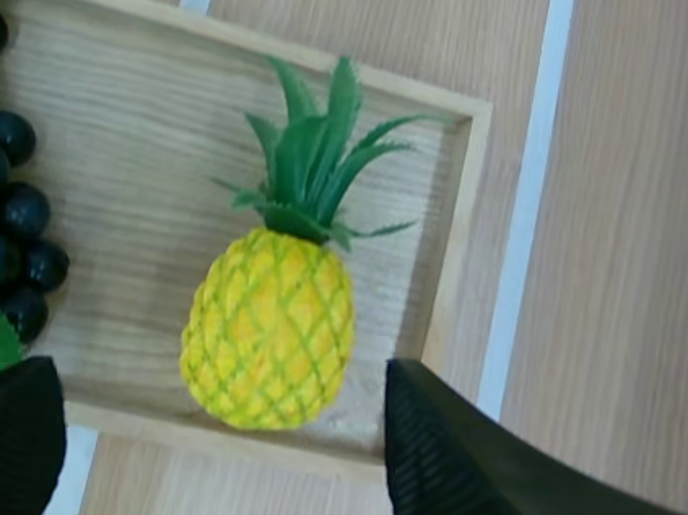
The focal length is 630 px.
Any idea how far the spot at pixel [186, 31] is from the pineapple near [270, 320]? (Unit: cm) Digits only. 11.9
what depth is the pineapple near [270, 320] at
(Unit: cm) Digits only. 19.7
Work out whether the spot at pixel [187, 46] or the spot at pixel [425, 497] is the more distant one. spot at pixel [187, 46]
